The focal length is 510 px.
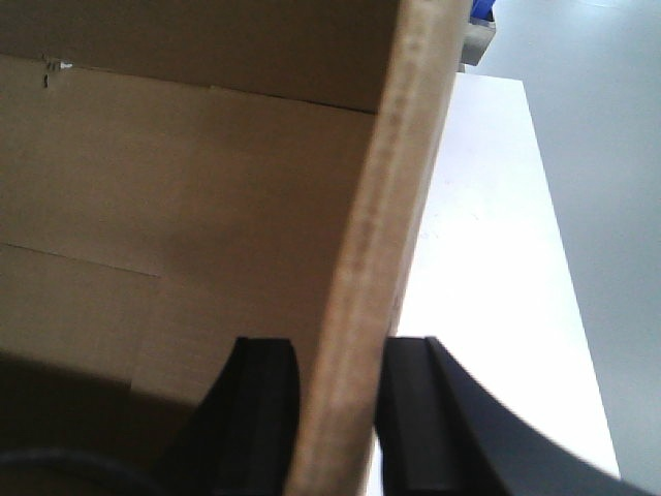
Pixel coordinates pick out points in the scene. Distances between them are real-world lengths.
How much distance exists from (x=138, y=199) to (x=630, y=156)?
1585mm

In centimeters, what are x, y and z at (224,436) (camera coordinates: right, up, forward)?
(-1.6, -3.2, 8.1)

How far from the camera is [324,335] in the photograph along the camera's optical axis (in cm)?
8.7

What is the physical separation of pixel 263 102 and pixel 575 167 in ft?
4.498

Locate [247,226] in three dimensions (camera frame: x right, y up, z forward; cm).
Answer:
(-5.2, 0.3, 32.4)

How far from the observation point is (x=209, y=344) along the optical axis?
1.013ft

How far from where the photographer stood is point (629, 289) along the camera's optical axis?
4.249 ft

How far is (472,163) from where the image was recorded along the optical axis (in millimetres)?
689

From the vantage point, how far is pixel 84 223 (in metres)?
0.331

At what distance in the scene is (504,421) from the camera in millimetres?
77

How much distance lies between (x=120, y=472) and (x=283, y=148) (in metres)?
0.275

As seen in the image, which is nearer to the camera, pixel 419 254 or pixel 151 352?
pixel 151 352

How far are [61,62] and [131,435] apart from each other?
0.247m

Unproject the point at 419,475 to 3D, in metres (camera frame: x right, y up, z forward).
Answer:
(0.013, -0.035, 0.073)

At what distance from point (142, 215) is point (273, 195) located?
0.280 feet

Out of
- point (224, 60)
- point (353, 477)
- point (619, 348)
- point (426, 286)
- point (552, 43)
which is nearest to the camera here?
point (353, 477)

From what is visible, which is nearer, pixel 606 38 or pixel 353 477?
pixel 353 477

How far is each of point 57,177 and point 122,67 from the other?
0.084m

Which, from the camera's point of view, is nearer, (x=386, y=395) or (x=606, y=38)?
(x=386, y=395)

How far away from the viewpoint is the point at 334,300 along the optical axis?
3.38 inches

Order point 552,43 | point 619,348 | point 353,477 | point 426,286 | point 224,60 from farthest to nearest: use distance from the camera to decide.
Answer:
point 552,43 → point 619,348 → point 426,286 → point 224,60 → point 353,477

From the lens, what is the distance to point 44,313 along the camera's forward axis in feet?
1.060

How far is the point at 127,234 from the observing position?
1.075 feet
